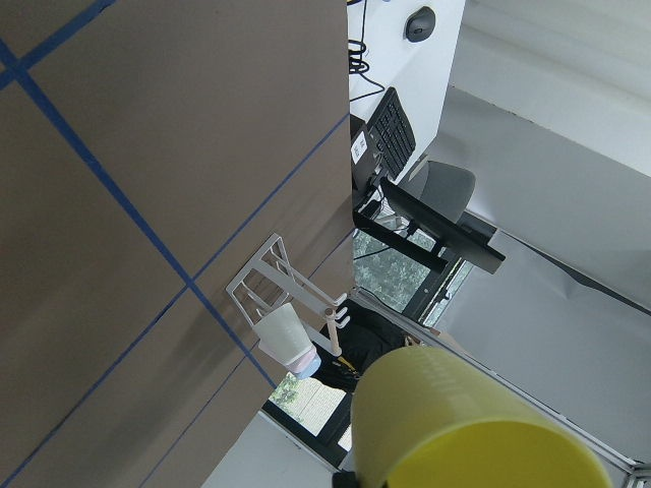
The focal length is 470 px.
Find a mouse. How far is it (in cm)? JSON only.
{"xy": [421, 22], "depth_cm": 107.4}
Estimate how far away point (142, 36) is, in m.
0.407
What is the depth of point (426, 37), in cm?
112.5
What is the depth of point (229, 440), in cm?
126.9
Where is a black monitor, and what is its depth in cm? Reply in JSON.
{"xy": [449, 234], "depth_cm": 108.2}
